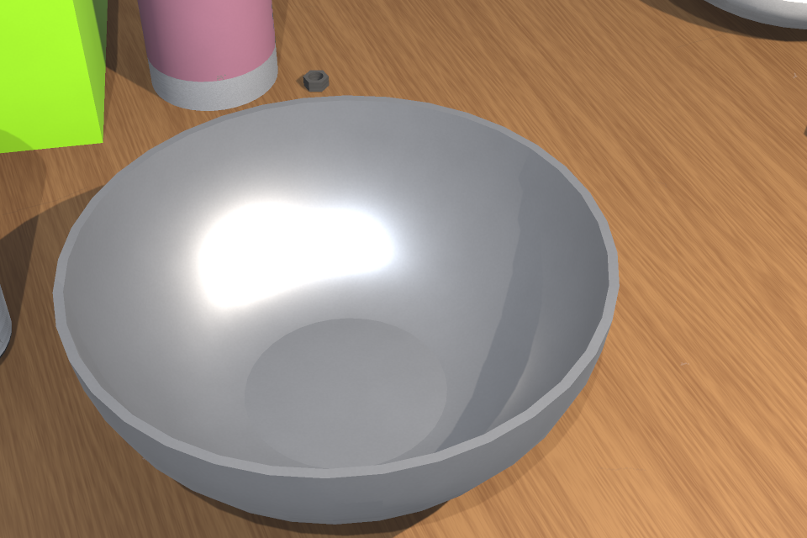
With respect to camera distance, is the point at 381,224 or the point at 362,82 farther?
the point at 362,82

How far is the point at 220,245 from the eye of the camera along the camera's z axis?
17.67 inches

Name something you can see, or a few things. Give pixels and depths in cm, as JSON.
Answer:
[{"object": "nut", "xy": [316, 81], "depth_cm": 55.8}]

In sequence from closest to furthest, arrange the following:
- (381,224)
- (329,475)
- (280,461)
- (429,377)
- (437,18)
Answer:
(329,475) < (280,461) < (429,377) < (381,224) < (437,18)

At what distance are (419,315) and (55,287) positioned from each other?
13.0 centimetres

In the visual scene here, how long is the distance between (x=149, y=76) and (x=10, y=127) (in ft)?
0.239

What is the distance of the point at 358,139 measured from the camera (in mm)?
454

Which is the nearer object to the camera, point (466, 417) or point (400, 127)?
point (466, 417)

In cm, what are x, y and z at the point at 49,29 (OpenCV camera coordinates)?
(-13.7, -9.2, 49.7)

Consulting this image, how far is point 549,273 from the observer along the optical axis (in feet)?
1.391

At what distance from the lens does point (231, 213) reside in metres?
0.450

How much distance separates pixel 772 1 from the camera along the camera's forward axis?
548mm

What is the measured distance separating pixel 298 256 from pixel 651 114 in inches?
6.99

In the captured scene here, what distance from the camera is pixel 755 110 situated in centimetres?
54.6

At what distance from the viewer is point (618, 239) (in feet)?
1.593

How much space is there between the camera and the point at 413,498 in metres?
0.340

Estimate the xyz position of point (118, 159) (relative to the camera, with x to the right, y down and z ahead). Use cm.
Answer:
(-11.7, -4.5, 52.7)

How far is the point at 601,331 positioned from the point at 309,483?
0.309 ft
